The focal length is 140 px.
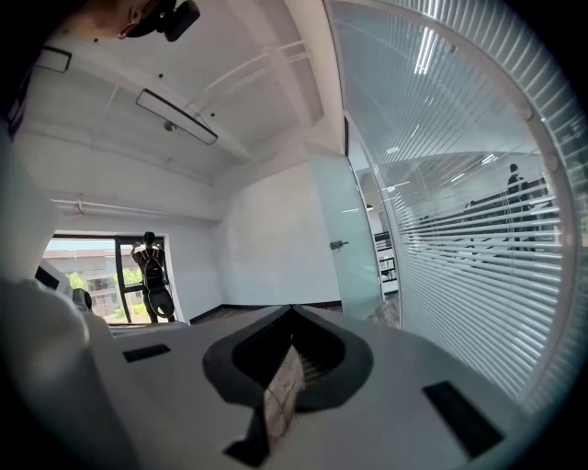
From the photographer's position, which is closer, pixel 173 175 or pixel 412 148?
pixel 412 148

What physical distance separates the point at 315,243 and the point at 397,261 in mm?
1313

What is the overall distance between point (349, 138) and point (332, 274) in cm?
200.5

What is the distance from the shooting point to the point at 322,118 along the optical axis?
2.216m

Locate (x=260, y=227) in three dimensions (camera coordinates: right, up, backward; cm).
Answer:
(-62.8, 16.3, -252.1)

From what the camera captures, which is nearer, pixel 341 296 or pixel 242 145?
pixel 341 296

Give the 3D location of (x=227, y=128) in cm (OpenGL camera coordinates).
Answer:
(-119.1, 192.6, -195.9)

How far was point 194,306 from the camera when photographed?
2236mm

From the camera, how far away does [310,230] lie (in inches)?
87.18

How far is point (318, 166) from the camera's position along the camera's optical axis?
151.3 cm

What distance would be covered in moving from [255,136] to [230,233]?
2078mm

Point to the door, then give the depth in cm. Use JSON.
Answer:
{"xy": [345, 238], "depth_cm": 150.2}

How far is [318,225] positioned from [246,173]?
6.065ft

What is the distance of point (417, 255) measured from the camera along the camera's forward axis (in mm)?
674

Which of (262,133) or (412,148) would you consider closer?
(412,148)

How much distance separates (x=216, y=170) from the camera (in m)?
2.858

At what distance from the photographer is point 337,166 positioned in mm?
1752

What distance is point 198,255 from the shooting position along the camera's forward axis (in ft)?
8.579
